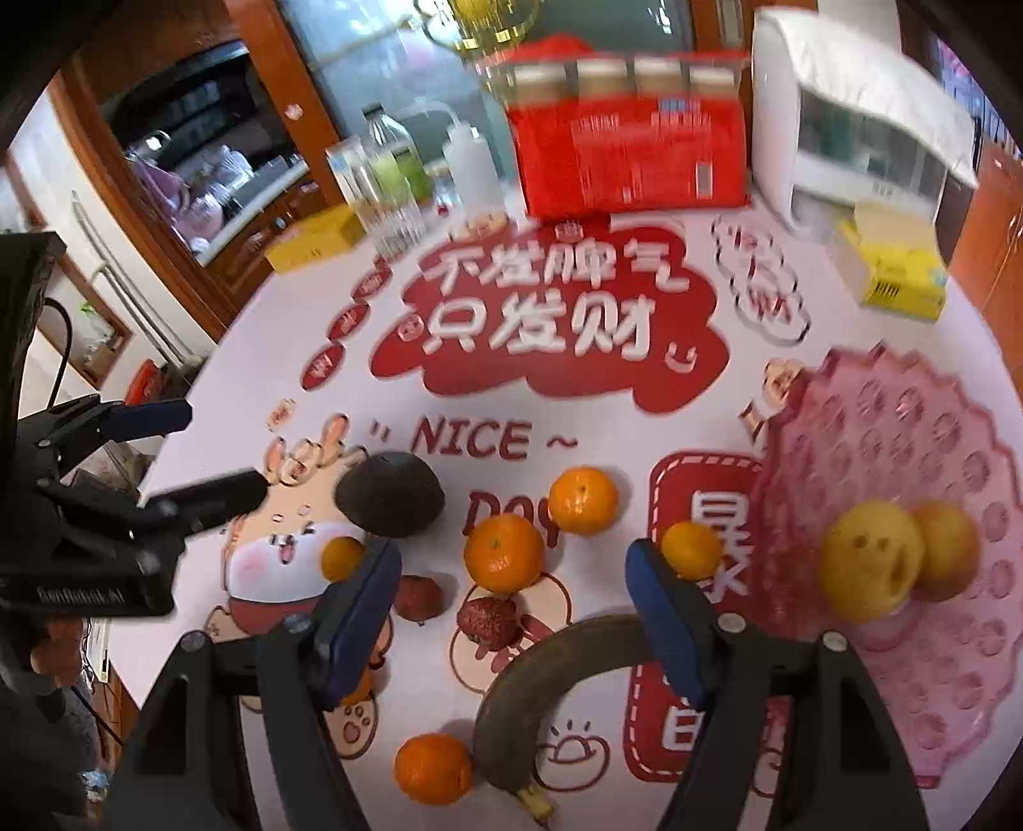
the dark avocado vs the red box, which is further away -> The red box.
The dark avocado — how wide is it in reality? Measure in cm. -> About 6.2 centimetres.
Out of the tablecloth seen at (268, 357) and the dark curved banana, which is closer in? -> The dark curved banana.
